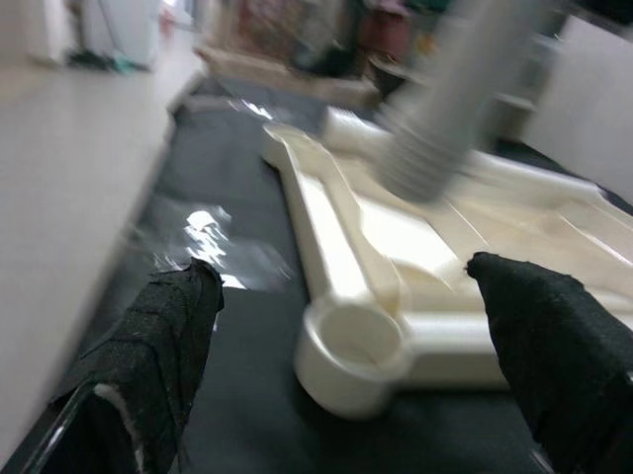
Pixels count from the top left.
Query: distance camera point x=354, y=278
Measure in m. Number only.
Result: 0.281
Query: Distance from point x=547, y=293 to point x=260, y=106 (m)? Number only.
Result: 0.700
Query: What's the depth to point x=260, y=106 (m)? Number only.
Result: 0.718
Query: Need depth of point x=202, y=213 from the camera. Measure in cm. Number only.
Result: 36.2
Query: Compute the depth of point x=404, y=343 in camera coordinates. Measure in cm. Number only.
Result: 20.9
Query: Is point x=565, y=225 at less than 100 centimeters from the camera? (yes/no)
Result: yes
